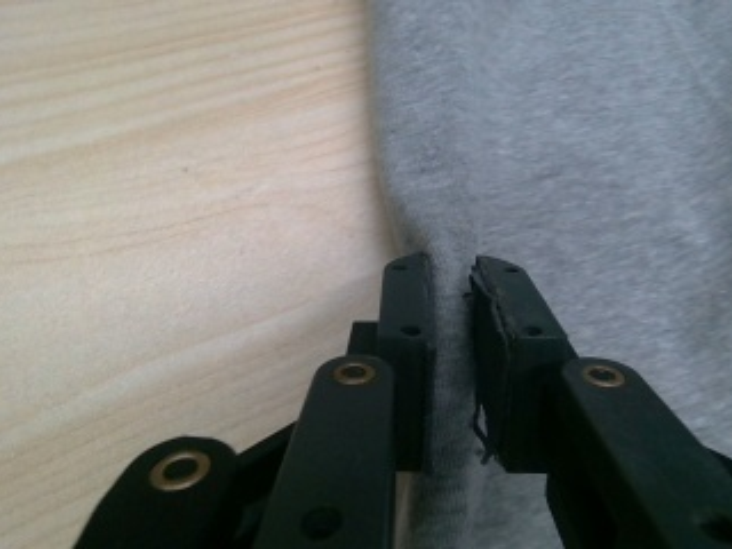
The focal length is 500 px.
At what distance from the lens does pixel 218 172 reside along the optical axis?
5.07 inches

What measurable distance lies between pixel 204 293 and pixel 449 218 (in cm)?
5.8

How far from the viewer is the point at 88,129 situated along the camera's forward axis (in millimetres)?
132

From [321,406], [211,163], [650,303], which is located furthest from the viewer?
[211,163]

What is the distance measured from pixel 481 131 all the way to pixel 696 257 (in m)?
0.06

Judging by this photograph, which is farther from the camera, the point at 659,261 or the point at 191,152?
the point at 191,152

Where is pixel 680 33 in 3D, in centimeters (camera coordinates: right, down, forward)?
(10.2, -7.8, 15.2)

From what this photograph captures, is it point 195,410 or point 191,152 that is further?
point 191,152

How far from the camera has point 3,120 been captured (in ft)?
0.43

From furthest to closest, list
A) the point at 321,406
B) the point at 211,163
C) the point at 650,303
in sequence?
the point at 211,163 > the point at 650,303 > the point at 321,406

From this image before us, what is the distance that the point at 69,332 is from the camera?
111 mm

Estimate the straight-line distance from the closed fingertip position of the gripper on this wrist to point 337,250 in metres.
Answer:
0.03

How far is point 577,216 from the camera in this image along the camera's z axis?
11.6 centimetres

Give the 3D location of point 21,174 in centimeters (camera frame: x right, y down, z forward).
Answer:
(-8.2, -2.4, 12.6)

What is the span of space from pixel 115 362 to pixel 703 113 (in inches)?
6.63

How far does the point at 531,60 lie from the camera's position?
0.456 ft

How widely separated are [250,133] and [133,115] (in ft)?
0.10

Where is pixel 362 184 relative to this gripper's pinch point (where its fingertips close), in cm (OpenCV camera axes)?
(-2.0, -3.0, 1.1)

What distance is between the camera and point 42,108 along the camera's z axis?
0.13 metres

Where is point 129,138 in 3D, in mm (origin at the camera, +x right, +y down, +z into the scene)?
(-60, -35, 132)

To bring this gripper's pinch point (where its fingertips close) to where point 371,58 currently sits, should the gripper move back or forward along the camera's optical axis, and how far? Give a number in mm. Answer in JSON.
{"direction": "forward", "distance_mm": 21}

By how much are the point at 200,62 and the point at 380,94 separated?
57mm

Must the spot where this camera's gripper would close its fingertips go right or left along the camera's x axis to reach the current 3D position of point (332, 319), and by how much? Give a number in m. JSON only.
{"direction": "left", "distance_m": 0.027}

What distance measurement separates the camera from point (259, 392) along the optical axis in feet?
0.35

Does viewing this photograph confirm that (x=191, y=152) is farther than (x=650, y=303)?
Yes

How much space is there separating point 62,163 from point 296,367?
3.07 inches

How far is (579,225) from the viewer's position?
0.11 m
